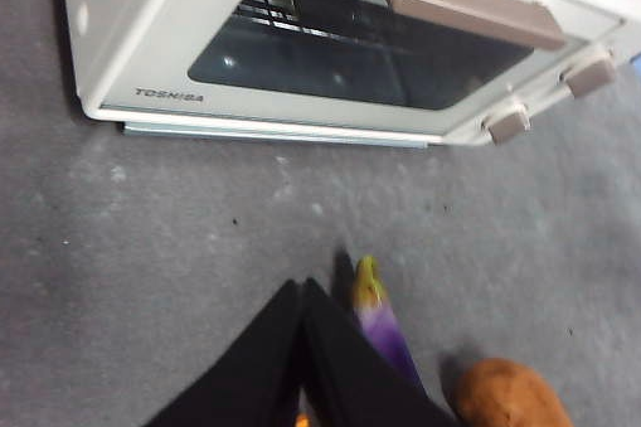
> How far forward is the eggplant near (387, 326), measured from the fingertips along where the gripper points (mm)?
191
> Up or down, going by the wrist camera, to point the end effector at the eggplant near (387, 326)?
down
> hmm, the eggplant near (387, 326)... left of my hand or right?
right
